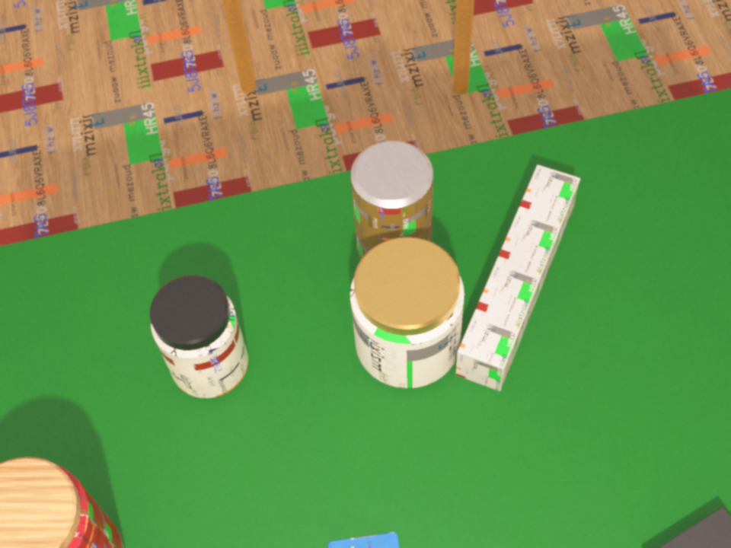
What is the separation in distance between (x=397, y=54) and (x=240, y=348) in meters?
1.181

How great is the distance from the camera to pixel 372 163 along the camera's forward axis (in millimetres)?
853

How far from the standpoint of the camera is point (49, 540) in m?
0.698

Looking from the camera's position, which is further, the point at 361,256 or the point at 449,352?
the point at 361,256

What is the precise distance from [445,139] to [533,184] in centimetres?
91.8

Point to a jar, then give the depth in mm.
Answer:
(407, 311), 801 mm

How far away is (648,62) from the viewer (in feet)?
6.242

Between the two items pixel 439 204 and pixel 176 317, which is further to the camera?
pixel 439 204

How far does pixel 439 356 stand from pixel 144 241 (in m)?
0.304

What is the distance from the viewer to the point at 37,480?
719 mm

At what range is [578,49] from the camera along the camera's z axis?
1.925 metres

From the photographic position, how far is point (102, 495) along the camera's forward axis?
85.0cm

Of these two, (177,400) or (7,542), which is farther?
(177,400)

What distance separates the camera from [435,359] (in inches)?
33.28

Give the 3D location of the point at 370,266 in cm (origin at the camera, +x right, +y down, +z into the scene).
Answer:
(0.4, -0.6, 82.2)

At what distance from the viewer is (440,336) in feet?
2.676

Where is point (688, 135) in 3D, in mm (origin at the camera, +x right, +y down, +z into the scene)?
(306, -131, 1005)

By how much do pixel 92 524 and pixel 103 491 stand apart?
4.66 inches
